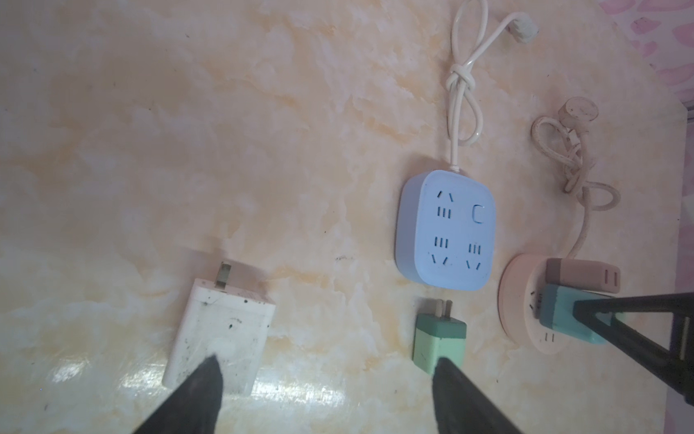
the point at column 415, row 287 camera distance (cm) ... 27.4
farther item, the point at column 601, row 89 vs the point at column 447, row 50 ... point at column 601, row 89
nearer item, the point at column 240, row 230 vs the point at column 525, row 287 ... point at column 240, row 230
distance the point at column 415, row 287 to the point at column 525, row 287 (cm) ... 12.6
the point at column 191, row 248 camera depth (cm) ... 18.3
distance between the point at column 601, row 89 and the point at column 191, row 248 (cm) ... 60.1
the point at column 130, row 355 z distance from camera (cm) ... 16.4
